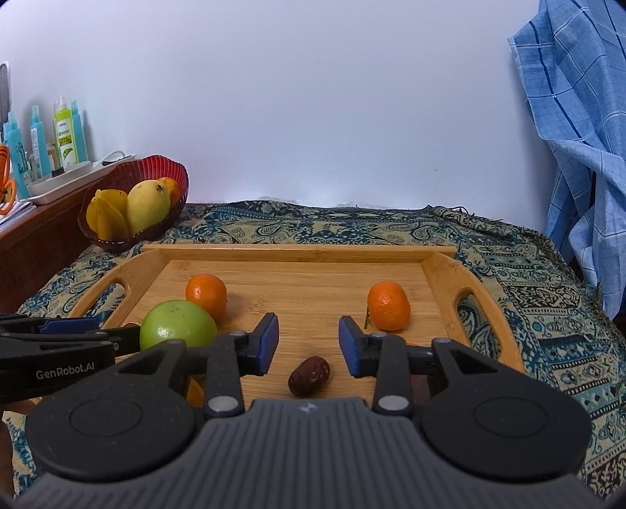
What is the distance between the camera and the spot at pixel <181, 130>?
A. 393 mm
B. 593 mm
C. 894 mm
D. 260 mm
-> B
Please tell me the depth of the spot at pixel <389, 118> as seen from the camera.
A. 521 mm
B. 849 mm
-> A
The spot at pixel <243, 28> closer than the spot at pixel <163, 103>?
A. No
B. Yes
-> B
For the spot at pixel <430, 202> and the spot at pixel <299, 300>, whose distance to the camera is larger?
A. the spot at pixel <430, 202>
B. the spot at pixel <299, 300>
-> A
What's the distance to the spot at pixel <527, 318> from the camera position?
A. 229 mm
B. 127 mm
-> A
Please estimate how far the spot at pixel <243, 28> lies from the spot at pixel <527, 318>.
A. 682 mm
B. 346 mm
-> A
